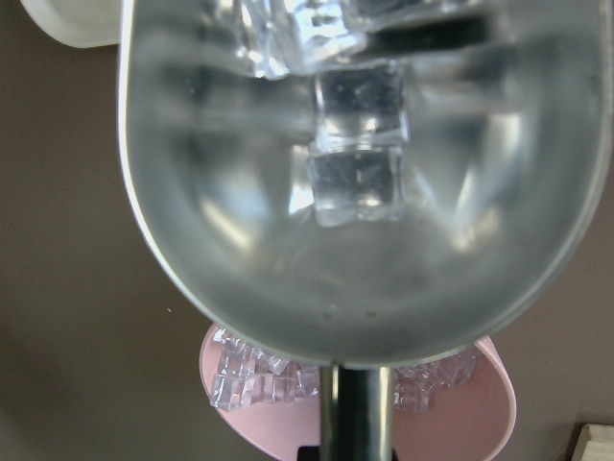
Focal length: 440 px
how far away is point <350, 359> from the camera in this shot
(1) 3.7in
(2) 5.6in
1
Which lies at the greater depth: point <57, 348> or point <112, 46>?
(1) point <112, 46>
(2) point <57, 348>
2
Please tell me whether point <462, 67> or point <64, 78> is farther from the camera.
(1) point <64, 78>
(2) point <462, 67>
1
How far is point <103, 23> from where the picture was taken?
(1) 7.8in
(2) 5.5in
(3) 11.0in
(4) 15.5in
3
